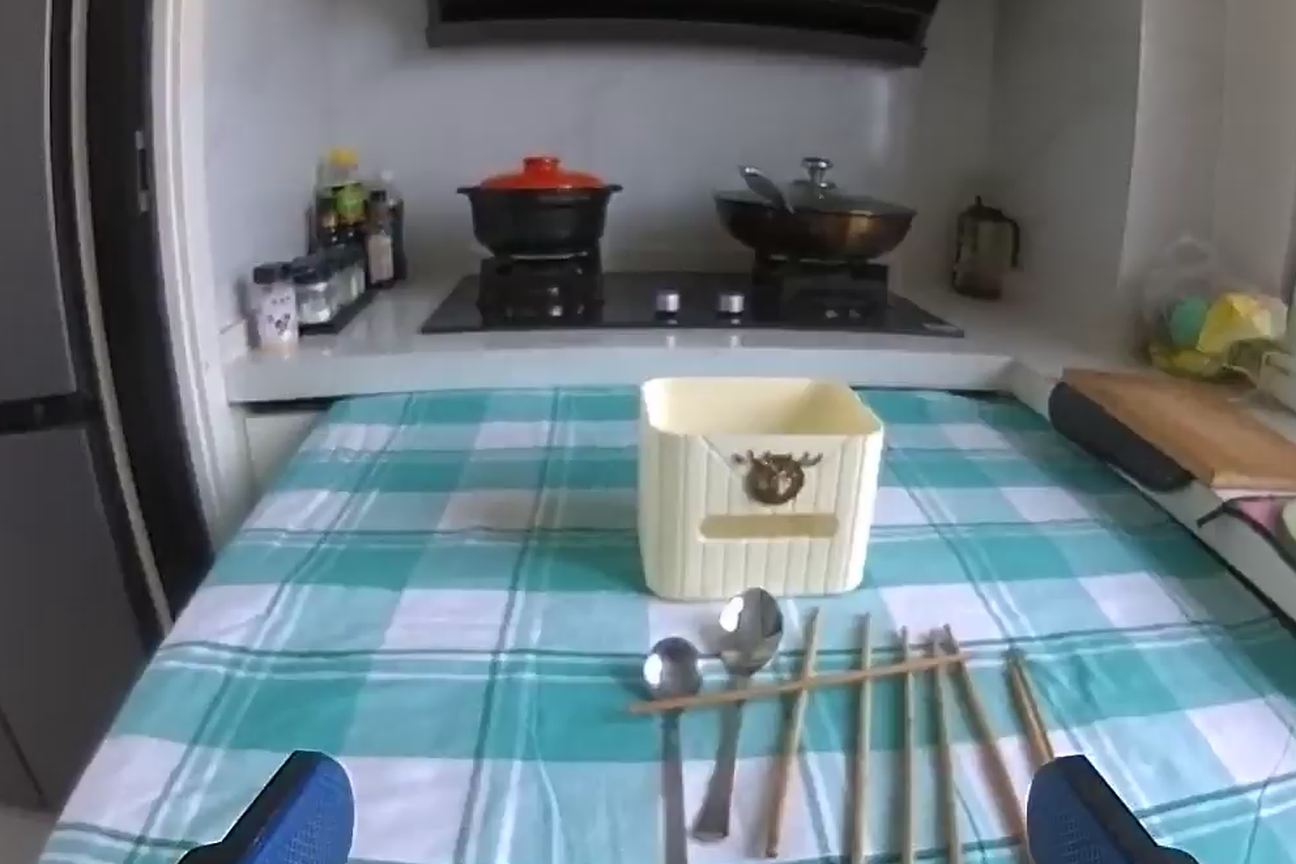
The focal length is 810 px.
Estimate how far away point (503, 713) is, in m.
0.457
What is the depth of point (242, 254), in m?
0.929
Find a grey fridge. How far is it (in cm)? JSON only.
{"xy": [72, 506], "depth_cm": 87.3}
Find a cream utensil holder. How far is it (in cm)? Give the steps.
Position in the image: (754, 482)
Opposite edges: (638, 489), (875, 489)
Apparent span = 875 - 638 = 237 px
Real span ~ 16.3 cm
Distance from the camera = focal length * real span / apparent span = 810 * 16.3 / 237 = 55.7 cm
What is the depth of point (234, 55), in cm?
80.2
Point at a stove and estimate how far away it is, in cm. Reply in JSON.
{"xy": [565, 293], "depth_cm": 114.5}
